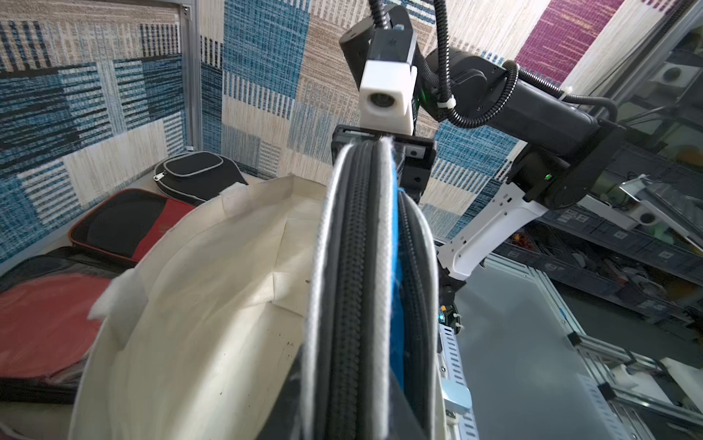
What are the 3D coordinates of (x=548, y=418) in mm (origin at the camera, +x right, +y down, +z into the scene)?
(413, 378, 485)

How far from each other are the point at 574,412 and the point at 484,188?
0.512 m

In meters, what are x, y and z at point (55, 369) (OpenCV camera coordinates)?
(-0.356, 0.184, 0.306)

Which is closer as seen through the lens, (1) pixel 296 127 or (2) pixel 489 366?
(2) pixel 489 366

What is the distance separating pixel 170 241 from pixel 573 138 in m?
0.483

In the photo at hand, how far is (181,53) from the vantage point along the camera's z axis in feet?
2.104

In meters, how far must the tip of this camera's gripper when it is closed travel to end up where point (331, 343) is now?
0.046

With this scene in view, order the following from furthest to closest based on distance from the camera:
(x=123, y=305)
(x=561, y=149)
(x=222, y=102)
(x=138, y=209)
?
1. (x=222, y=102)
2. (x=138, y=209)
3. (x=561, y=149)
4. (x=123, y=305)

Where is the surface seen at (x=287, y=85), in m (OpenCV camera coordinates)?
(-0.140, -0.322, 0.663)

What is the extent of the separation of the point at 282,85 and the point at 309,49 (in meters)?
0.111

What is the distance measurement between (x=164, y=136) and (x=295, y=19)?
0.454 metres

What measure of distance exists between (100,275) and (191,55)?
1.799 feet

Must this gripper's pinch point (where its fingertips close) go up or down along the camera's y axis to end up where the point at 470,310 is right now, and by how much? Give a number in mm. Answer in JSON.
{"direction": "down", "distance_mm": 183}

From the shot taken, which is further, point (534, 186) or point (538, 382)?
point (538, 382)

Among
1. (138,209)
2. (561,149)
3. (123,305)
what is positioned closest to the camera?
(123,305)

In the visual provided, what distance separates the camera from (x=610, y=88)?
57.7 cm

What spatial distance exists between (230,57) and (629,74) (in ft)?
3.134

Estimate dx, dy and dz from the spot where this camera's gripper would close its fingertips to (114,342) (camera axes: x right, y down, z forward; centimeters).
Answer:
(-13.8, 2.3, 5.5)

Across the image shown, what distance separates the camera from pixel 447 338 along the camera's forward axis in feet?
1.754

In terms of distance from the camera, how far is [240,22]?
1.972ft

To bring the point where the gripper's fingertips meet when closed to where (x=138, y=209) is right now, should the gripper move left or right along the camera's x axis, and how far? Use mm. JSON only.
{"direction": "left", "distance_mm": 417}

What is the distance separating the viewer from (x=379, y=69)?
0.577ft

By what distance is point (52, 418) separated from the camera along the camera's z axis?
295 millimetres

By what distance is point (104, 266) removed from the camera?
418 millimetres

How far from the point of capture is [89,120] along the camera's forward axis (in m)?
0.477

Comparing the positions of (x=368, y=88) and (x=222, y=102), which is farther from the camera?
(x=222, y=102)

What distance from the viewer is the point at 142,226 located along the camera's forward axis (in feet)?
1.577
